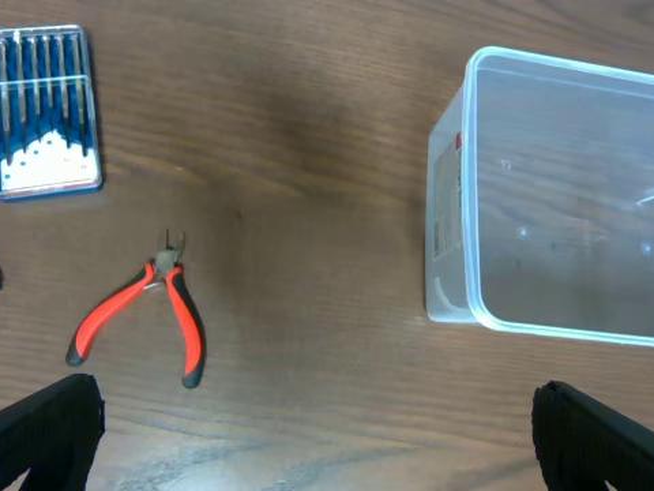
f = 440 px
As far as I can tell, the spot at (x=500, y=172) is 38 cm from the camera.
The Euclidean distance from the spot at (x=500, y=172) to the spot at (x=435, y=74) measures 11 cm.
In the real scene, the spot at (x=309, y=102) and the spot at (x=529, y=93) are separated by 17 cm, point to point.
From the viewpoint of this photo, the spot at (x=398, y=179) is 36 cm away.
The straight-line distance between the spot at (x=541, y=344) and the spot at (x=521, y=258) is 7 cm.
Relative to the camera, the spot at (x=529, y=93) sits at a depth of 32 cm.
